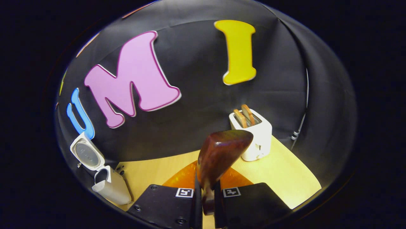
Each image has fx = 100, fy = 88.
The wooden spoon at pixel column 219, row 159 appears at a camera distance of 62 millimetres.
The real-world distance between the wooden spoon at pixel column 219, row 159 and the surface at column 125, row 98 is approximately 360 millimetres.
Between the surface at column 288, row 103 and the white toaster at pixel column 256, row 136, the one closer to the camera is the white toaster at pixel column 256, row 136.
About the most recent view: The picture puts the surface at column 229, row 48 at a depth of 253 millimetres.
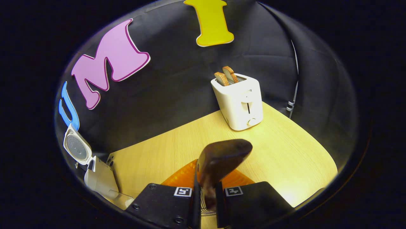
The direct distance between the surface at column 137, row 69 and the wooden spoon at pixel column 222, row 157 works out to 349 millimetres.
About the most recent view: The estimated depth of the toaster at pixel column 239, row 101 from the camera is 266 millimetres.
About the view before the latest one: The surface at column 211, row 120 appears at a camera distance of 427 millimetres.
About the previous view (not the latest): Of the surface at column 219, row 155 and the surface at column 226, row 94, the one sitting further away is the surface at column 226, row 94.
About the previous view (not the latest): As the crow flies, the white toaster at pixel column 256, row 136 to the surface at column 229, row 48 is 344 millimetres.
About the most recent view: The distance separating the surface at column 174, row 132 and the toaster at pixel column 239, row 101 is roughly 339 millimetres.
